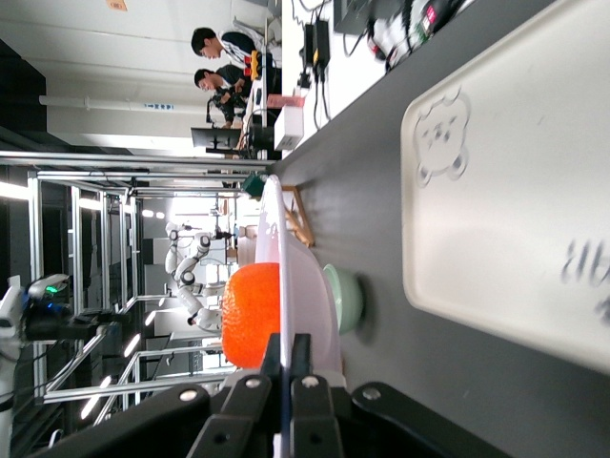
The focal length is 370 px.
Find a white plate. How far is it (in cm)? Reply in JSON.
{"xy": [507, 193], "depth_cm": 34.0}
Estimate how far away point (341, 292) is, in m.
0.651
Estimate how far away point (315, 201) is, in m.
0.995
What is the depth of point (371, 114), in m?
0.646
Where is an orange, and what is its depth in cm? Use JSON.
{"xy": [251, 298], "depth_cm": 18.9}
